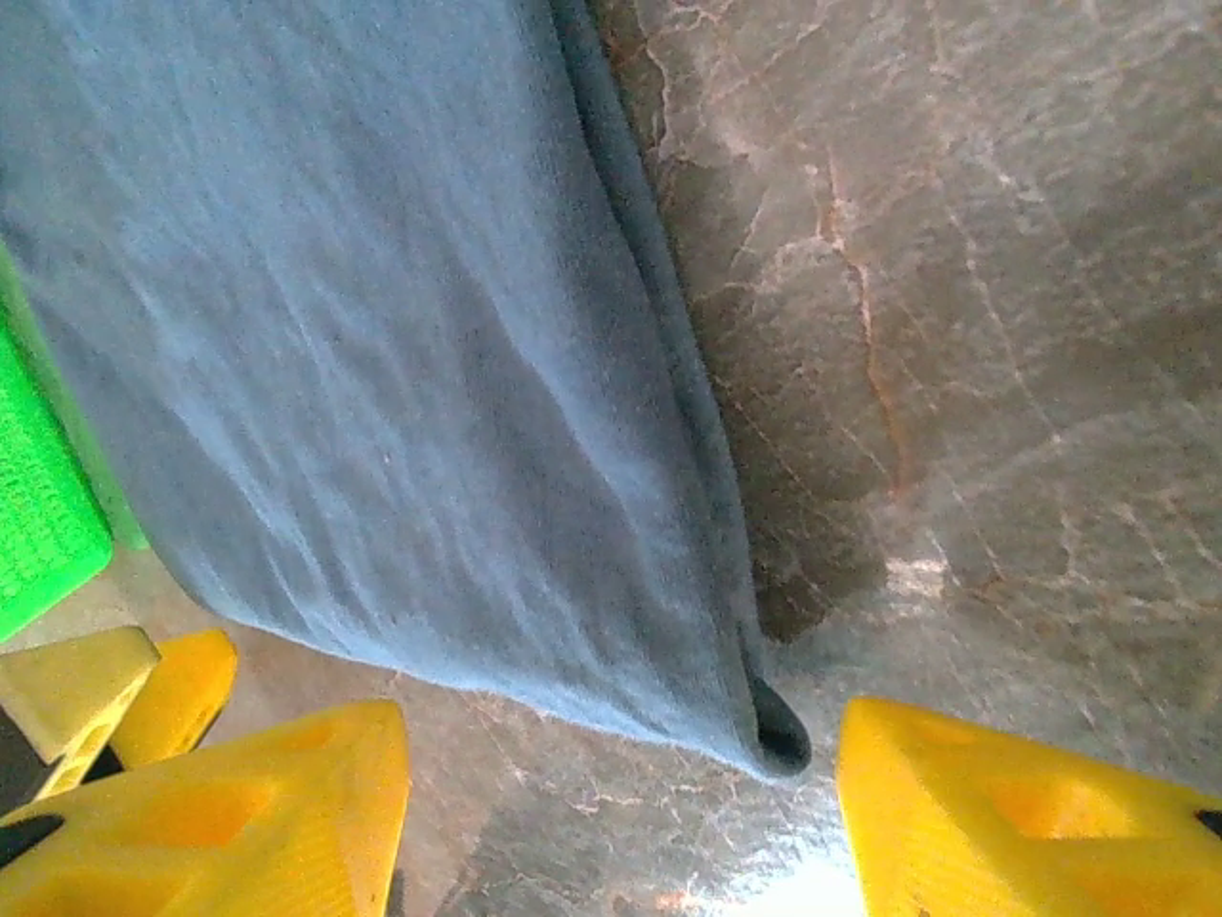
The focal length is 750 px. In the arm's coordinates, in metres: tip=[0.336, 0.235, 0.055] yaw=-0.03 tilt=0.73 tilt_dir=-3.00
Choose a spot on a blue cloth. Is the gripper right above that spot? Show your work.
Blue cloth: pixel (340, 253)
Spot straight below the gripper: (723, 635)
Error right in the image ≈ -0.087 m
Error up in the image ≈ 0.037 m
Image right, in the arm's axes = (cos(yaw), sin(yaw)) = (cos(-0.03), sin(-0.03)) = (1.000, -0.030)
Image up, in the arm's axes = (-sin(yaw), cos(yaw)) = (0.030, 1.000)
Move = error right * image right + error up * image up = -0.087 * (1.000, -0.030) + 0.037 * (0.030, 1.000) = (-0.086, 0.040) m
Goal = tip + move = (0.336, 0.235) + (-0.086, 0.040) = (0.250, 0.275) m
Length of the move = sqrt((-0.086)^2 + 0.040^2) = 0.095 m
Lined up (within 0.02 m)? 0.095 >= 0.02, so no
